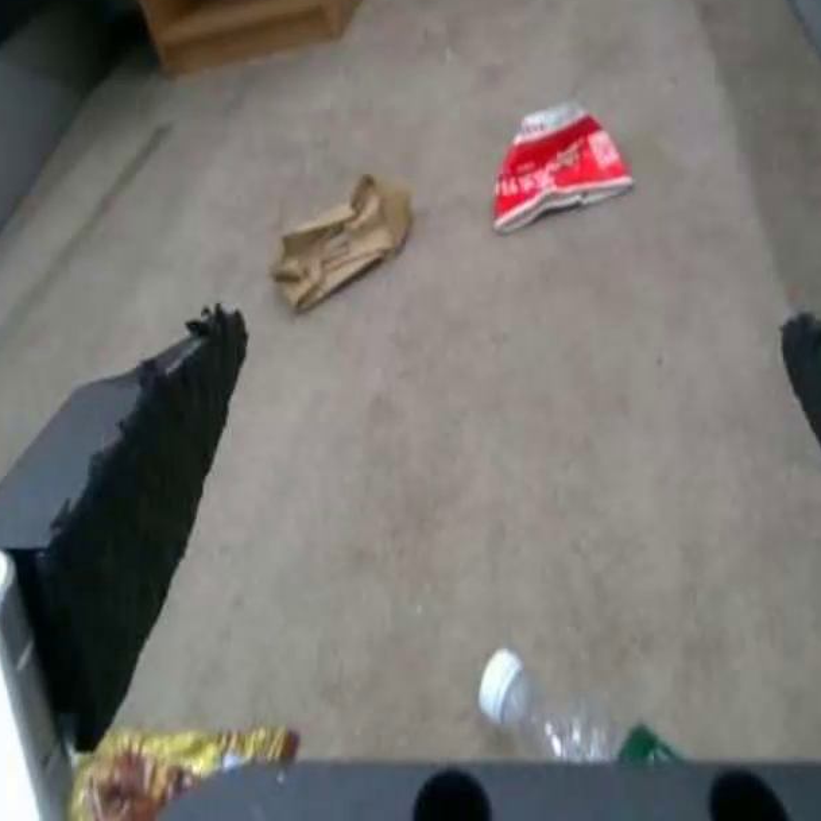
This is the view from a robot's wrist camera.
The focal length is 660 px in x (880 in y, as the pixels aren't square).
1. real length of the red-and-white packet?
14.6 cm
2. Could you estimate how far the red-and-white packet is from the camera?
78.5 cm
